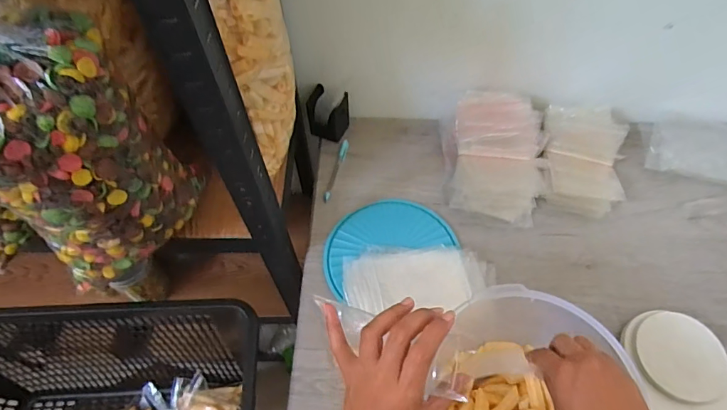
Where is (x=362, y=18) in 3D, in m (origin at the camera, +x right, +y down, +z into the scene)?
(-0.002, -0.316, 0.750)

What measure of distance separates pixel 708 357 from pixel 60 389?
1.100 m

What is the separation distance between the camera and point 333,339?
15.34 inches

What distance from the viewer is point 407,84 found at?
807mm

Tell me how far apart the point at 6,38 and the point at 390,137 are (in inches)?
22.45

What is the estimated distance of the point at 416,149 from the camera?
2.628 ft

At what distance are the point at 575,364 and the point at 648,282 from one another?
1.204ft

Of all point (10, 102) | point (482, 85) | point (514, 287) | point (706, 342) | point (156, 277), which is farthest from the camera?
point (156, 277)

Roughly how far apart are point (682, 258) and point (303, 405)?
0.620 meters

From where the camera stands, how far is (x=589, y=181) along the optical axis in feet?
2.403

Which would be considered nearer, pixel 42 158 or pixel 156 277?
pixel 42 158

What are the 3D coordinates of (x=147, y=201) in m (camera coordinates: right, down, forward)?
(-0.250, -0.004, 0.515)

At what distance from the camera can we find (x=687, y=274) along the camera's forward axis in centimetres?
68.9

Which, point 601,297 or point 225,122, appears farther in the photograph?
point 601,297

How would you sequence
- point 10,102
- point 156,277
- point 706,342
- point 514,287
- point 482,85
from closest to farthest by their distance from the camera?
point 10,102
point 514,287
point 706,342
point 482,85
point 156,277

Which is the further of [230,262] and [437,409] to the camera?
[230,262]

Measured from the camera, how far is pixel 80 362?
879 millimetres

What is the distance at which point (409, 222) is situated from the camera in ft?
2.403

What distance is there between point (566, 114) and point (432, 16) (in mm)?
278

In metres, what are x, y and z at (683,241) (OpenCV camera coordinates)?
(0.511, 0.058, 0.710)

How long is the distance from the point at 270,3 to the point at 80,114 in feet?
0.815

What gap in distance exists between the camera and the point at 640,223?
72.6cm

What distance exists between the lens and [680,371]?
58.3 cm
